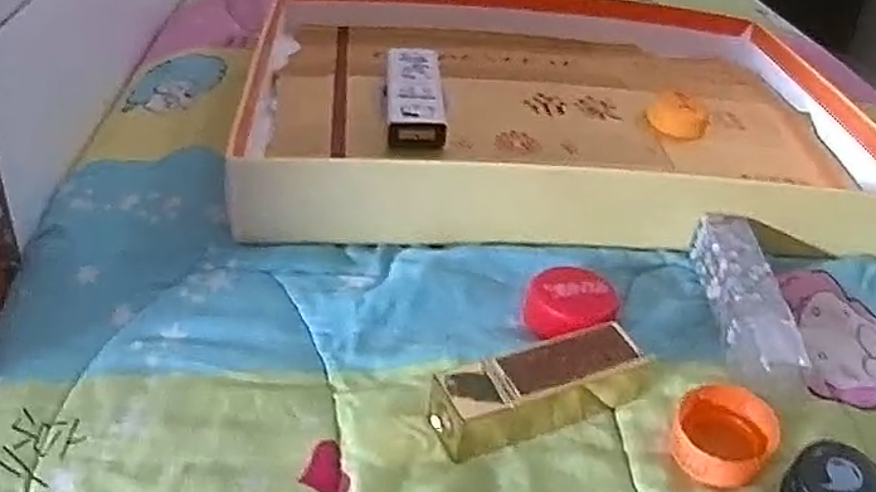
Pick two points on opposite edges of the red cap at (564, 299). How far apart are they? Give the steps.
Physical size ≈ 3.2 cm
Edges: (520, 312), (613, 286)
Size in pixels = √((613 - 520)² + (312 - 286)²) = 97 px
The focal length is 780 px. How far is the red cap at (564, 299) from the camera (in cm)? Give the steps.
Distance from the camera = focal length · physical size / size in pixels = 780 · 3.2 / 97 = 25.7 cm
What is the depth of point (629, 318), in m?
0.259
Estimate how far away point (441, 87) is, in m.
0.342
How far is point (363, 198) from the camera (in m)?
0.257
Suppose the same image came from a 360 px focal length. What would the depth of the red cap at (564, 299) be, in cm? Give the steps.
Distance from the camera = focal length · physical size / size in pixels = 360 · 3.2 / 97 = 11.9 cm
